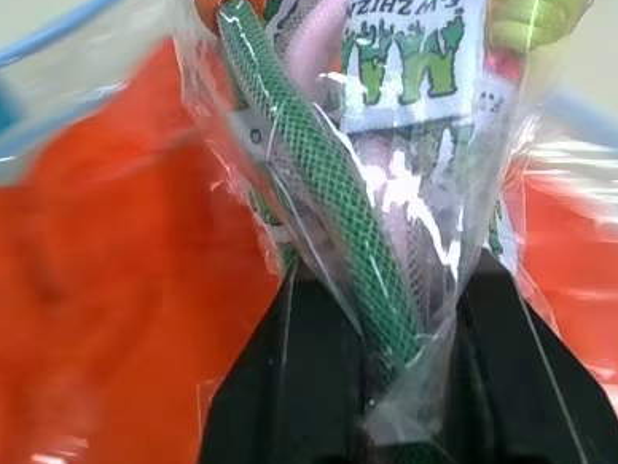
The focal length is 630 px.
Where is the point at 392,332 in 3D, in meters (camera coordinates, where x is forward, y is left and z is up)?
(0.066, -0.009, -0.010)

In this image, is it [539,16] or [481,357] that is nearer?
[481,357]

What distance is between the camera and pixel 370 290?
0.217 feet

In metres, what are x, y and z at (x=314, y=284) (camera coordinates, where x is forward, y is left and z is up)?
(0.070, -0.001, -0.006)

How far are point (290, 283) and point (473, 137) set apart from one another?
2.8cm

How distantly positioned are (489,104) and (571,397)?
37 mm

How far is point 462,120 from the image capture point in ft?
0.25

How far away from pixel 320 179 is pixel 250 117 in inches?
0.58

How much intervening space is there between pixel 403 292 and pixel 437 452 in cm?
1.7

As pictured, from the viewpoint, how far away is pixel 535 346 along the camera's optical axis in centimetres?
6.2

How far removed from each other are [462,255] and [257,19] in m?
0.04

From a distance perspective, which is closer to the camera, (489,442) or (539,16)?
(489,442)

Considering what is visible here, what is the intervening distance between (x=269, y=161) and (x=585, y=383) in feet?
0.14

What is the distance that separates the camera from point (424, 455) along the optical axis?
6.6cm

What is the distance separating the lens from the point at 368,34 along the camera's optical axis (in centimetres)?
7.6

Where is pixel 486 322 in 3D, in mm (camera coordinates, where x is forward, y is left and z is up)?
(63, -18, -9)

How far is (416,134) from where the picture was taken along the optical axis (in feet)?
0.24

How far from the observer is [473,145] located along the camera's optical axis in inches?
2.95

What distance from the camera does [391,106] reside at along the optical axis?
7.4cm

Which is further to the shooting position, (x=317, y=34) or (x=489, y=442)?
(x=317, y=34)

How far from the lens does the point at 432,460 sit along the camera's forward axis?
0.216 ft
